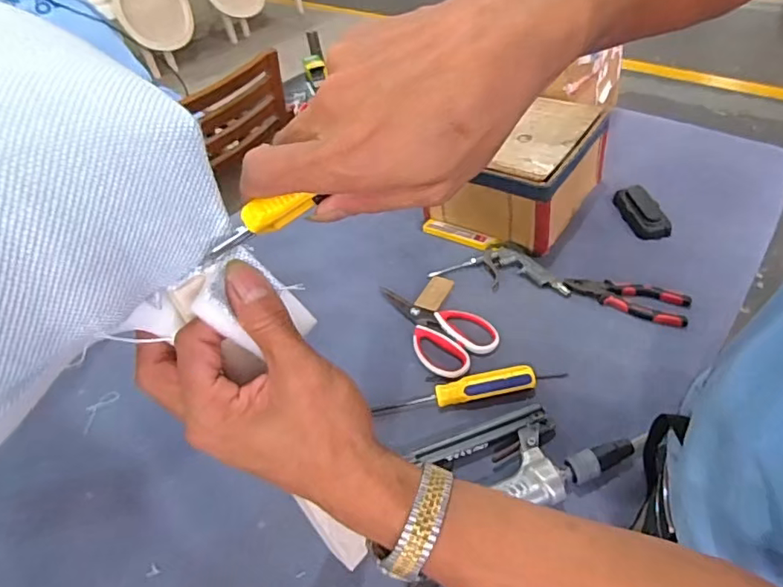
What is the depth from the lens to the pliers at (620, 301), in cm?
72.1
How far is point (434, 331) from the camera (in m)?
0.709
